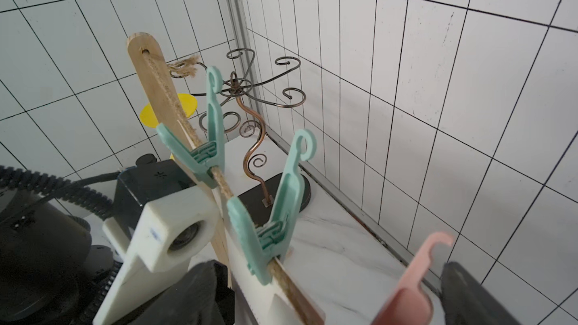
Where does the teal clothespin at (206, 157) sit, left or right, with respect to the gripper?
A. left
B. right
A. left
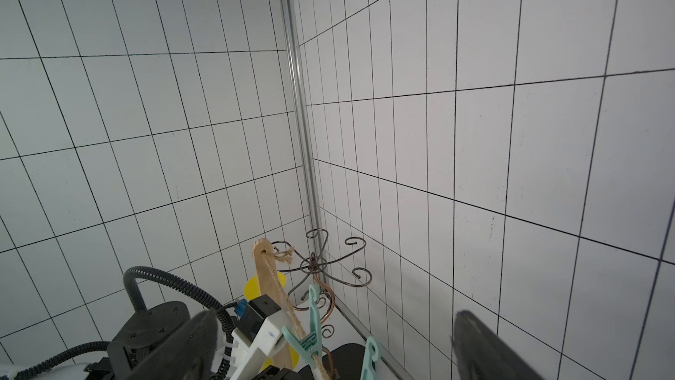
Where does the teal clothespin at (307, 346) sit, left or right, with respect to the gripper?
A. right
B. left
B. left
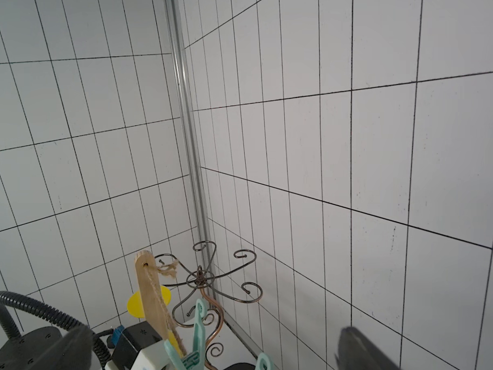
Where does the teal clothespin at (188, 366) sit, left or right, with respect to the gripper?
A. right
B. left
B. left
